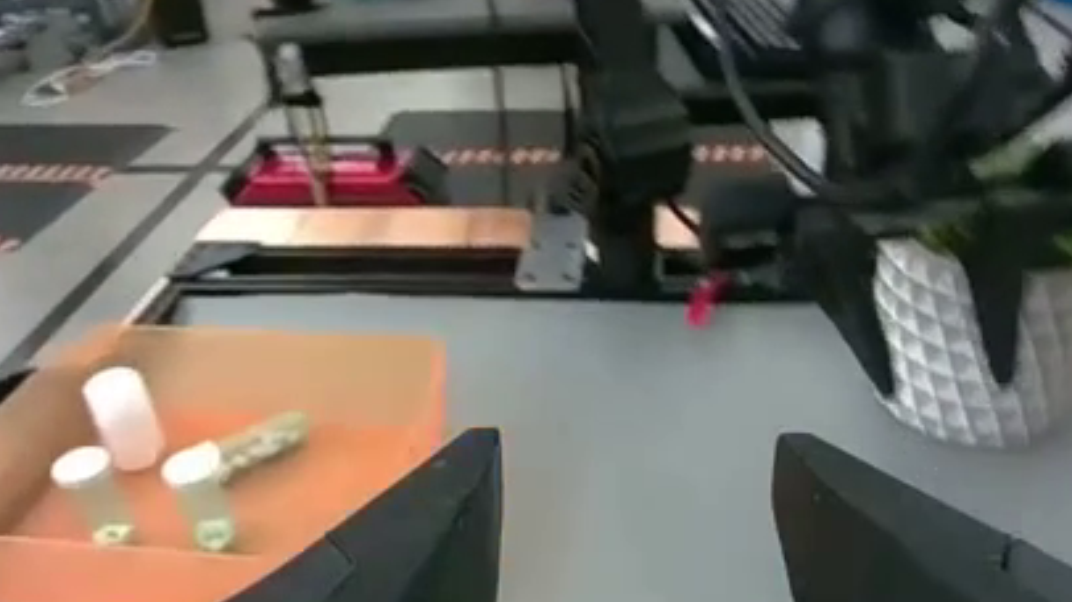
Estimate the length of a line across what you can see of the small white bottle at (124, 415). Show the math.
Real size ≈ 6.8 cm
Endpoints: (106, 369), (145, 467)
Apparent size = √((145 − 106)² + (467 − 369)²) = 105 px
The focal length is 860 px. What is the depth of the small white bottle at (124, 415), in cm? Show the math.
Distance = focal length × real size ÷ apparent size = 860 × 6.8 ÷ 105 = 55.7 cm
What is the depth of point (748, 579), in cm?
45.7
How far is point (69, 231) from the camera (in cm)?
259.4
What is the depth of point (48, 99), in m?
3.530
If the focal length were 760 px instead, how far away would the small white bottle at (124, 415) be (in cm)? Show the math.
Distance = focal length × real size ÷ apparent size = 760 × 6.8 ÷ 105 = 49.2 cm
